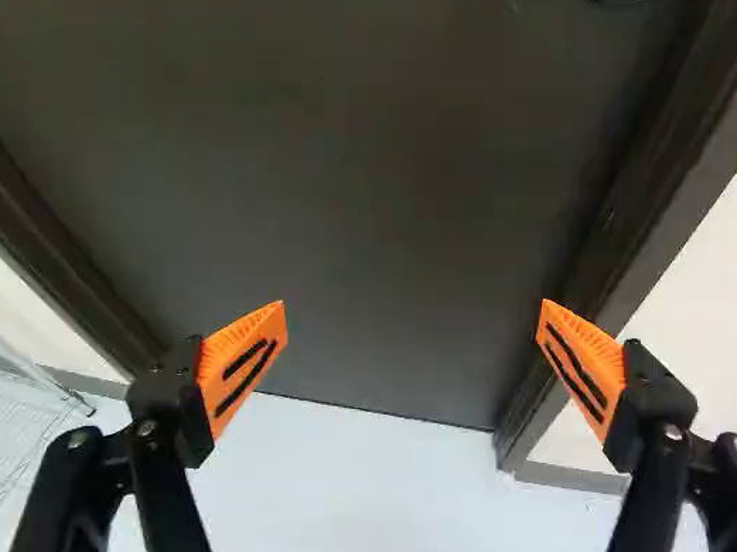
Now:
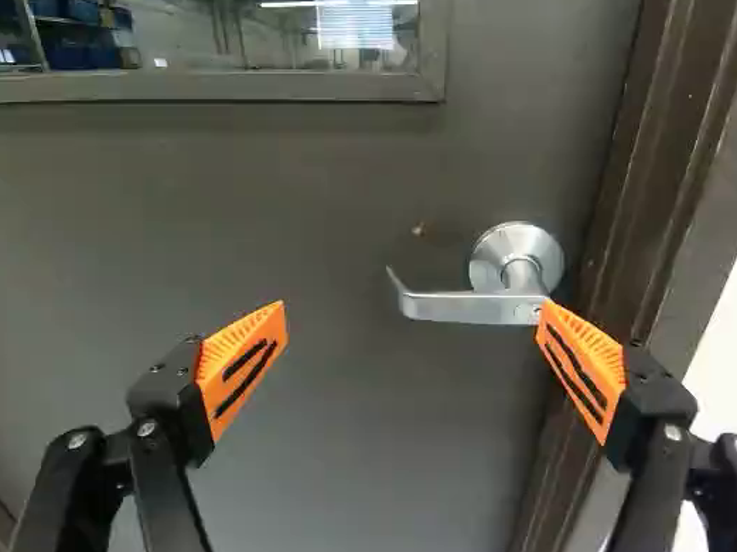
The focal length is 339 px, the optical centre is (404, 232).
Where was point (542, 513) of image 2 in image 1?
[602, 243]
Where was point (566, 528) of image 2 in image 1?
[630, 242]
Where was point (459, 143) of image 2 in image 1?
out of view
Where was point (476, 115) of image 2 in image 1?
out of view
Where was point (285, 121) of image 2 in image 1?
out of view
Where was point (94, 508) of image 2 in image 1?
on the gripper
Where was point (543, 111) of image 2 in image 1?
out of view
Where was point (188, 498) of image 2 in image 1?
on the gripper
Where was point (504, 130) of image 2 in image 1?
out of view
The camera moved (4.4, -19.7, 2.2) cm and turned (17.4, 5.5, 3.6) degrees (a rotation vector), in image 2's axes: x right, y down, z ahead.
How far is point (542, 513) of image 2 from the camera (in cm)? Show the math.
In image 1: (602, 243)
Lens distortion: small
Corrected for the turn = (602, 243) rotated by (-17.4, -5.5, -3.6) degrees = (573, 335)
Parallax in y = 335 - 513 = -178 px
Pixels from centre = 335 - 232 = 103 px
Depth = (focal length * move down - pixels from centre * move ahead) / parallax = (339 * (-19.7) - 103 * 2.2) / (-178) = (-6678.3 - 226.6) / (-178) = -6904.9 / (-178) = 38.8 cm
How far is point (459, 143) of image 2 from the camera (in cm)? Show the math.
In image 1: out of view, so can't triangulate
Depth ~ 27.8 cm
